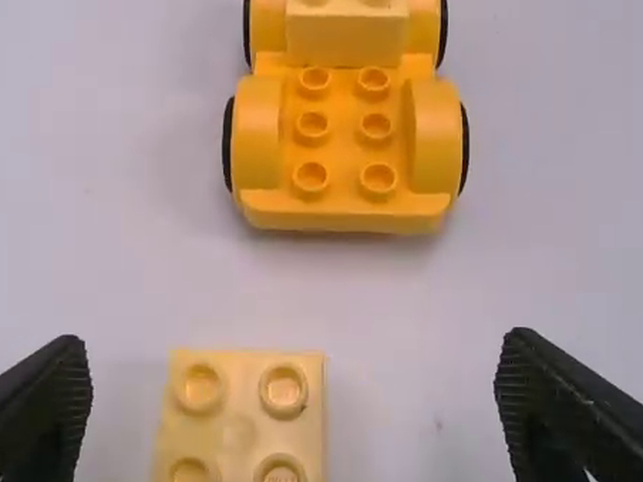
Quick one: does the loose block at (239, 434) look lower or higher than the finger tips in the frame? lower
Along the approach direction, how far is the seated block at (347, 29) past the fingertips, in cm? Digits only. 7.7
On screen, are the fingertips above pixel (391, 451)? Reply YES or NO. YES
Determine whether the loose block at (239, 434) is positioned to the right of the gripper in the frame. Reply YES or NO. NO
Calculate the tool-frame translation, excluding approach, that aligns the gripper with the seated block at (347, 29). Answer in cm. right by 1.4 / up by 4.0
